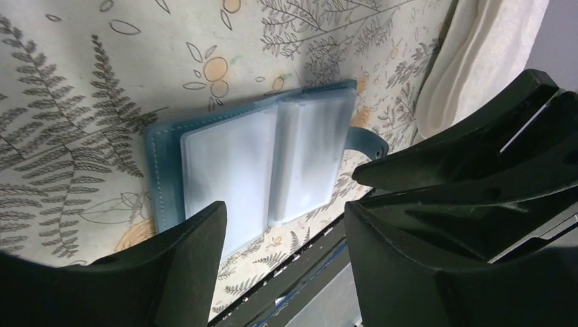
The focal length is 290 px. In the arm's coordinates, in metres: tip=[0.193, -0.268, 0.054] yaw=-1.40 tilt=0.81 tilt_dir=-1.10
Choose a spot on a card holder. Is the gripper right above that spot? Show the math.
Card holder: at (251, 157)
Going straight down, the gripper lands at: (243, 172)
Gap right in the image ≈ 0.007 m
Gap up in the image ≈ 0.007 m
Image right, in the arm's axes = (cos(yaw), sin(yaw)) = (cos(-1.40), sin(-1.40)) = (0.170, -0.985)
Image up, in the arm's axes = (-sin(yaw), cos(yaw)) = (0.985, 0.170)
Move = gap right · image right + gap up · image up = 0.007 · (0.170, -0.985) + 0.007 · (0.985, 0.170) = (0.008, -0.006) m
Target = tip + move = (0.193, -0.268) + (0.008, -0.006) = (0.201, -0.274) m
Distance to move = √(0.008² + (-0.006)²) = 0.010 m
Lined up (within 0.02 m)? 0.010 < 0.02, so yes
